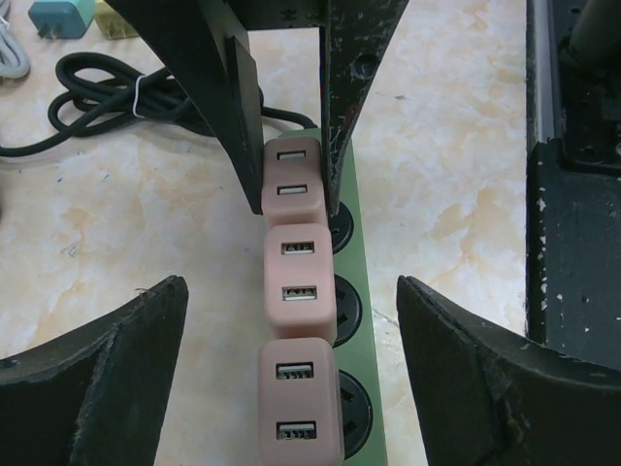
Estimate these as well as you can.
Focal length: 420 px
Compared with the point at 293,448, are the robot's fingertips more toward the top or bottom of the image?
Top.
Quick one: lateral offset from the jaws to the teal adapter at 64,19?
7.8 in to the left.
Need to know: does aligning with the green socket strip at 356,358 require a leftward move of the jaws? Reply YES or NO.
NO.
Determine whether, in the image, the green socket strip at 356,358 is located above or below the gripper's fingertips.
Below.
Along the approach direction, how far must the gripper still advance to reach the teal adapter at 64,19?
11.6 in.
